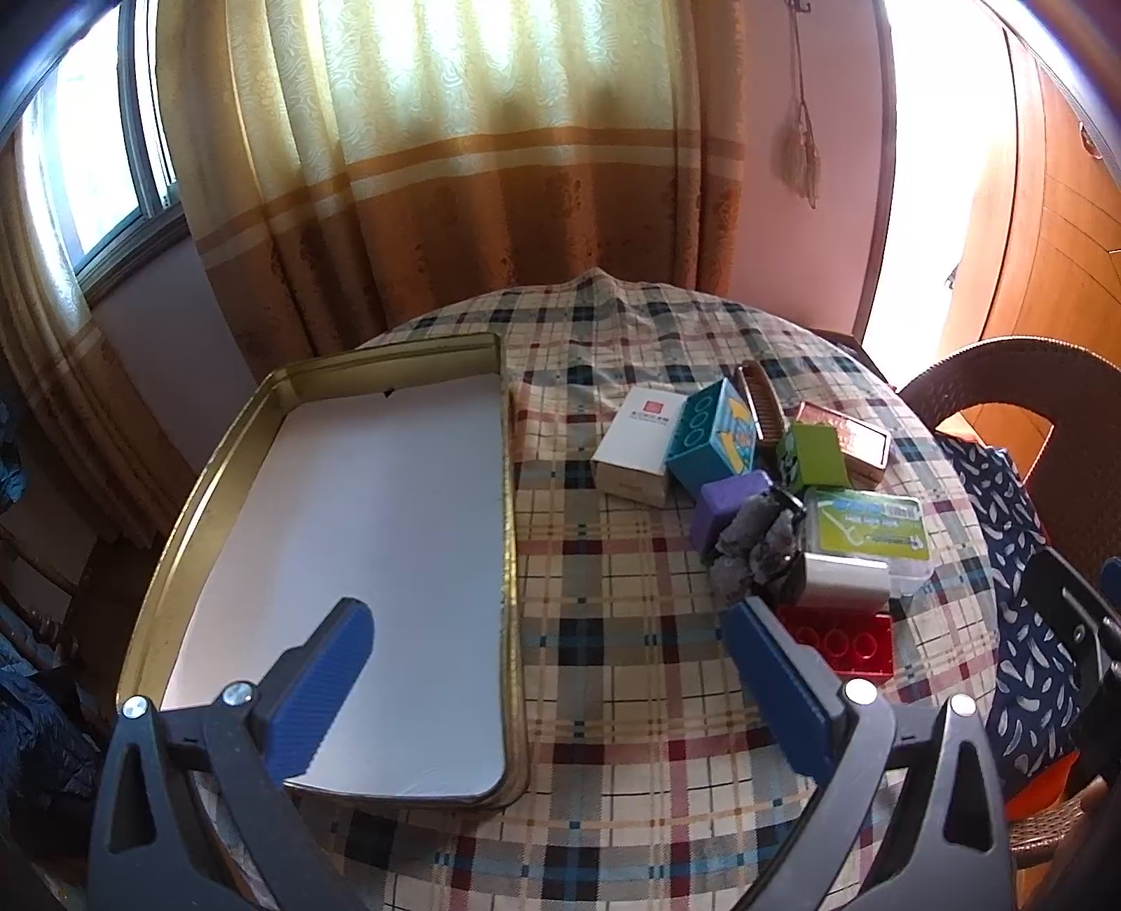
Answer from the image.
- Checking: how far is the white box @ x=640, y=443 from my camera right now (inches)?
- 9.2 in.
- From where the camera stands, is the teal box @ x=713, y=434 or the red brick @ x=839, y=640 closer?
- The red brick.
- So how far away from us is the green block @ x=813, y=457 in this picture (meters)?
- 0.203 m.
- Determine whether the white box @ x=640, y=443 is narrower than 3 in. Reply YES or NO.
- YES.
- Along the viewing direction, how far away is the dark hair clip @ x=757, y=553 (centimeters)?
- 15.1 cm.
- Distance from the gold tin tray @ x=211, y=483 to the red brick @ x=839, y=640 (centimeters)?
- 35.4 cm.
